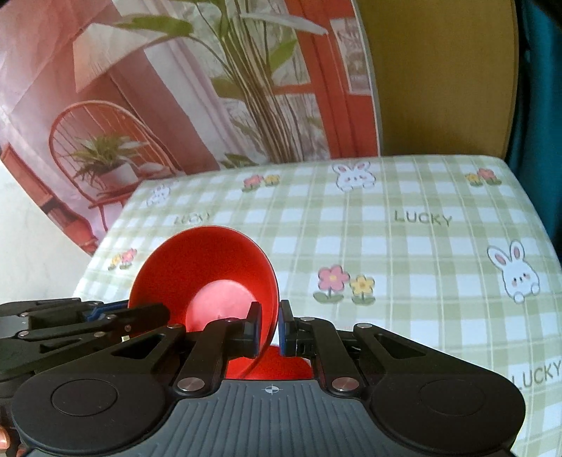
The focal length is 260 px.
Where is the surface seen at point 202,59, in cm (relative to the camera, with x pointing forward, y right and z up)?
(39.1, -12.6, 34.9)

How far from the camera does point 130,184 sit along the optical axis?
2.400ft

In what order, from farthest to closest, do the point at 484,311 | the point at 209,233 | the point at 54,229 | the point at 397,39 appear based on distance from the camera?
the point at 54,229 > the point at 397,39 > the point at 484,311 > the point at 209,233

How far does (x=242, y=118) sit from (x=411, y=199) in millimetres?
366

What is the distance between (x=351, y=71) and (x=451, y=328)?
423 mm

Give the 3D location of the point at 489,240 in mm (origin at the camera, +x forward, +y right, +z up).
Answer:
(279, 317, 6)

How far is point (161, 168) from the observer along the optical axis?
2.208 ft

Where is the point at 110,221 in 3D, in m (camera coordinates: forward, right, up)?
(0.843, -0.588, 0.087)

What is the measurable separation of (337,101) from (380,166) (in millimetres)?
147

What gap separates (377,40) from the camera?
0.307 metres

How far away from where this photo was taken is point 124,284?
0.448m

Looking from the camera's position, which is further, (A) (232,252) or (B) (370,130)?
(B) (370,130)

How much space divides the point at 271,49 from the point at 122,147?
0.468 metres

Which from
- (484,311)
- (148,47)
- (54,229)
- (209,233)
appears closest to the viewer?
(209,233)

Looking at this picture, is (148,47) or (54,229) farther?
(54,229)

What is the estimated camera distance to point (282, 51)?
363mm

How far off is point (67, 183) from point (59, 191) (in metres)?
0.074

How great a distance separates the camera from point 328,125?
0.470 metres

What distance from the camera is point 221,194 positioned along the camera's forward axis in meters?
0.528

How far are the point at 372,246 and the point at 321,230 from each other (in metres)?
0.082

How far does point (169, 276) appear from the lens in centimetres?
18.2

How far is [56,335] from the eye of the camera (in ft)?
0.341

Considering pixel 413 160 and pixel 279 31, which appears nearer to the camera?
pixel 279 31
